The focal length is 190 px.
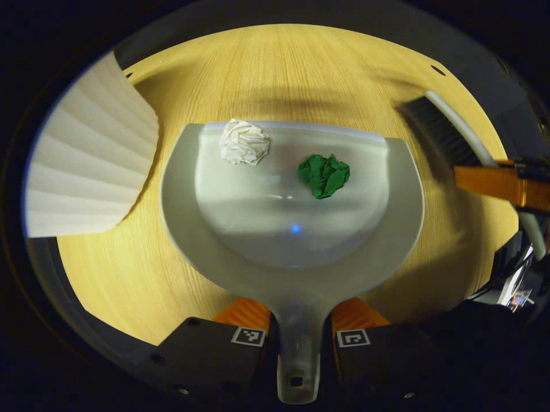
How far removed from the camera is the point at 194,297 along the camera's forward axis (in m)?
0.15

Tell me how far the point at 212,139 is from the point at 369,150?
13.7 centimetres

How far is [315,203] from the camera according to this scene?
0.458ft

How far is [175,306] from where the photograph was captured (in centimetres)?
14.9

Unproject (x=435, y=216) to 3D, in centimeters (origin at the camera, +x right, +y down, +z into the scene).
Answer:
(18.0, 1.2, 14.8)

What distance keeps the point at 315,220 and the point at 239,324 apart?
0.10 m

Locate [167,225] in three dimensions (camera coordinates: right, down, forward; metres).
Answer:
(-0.068, 0.013, 0.100)

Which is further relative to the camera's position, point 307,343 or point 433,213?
point 433,213

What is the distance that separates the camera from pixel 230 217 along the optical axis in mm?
139

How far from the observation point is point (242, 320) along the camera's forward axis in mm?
80

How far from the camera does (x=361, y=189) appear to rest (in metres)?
0.14

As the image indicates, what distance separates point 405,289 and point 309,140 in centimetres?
20.5

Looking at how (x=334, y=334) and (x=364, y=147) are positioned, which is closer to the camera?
(x=334, y=334)

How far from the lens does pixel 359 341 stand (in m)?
0.05

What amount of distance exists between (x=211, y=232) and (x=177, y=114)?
5.69 inches

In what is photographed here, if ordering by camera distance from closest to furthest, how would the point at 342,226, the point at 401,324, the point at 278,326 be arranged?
the point at 401,324 < the point at 278,326 < the point at 342,226

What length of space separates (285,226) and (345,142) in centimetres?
9.4

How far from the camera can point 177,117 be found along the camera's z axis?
5.95 inches

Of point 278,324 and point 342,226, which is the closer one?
point 278,324

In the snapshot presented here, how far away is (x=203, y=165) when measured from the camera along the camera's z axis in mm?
143

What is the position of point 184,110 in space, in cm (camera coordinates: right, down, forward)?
(-9.9, -11.2, 15.1)

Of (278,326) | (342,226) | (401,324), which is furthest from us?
(342,226)

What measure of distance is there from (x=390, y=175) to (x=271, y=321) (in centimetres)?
15.5
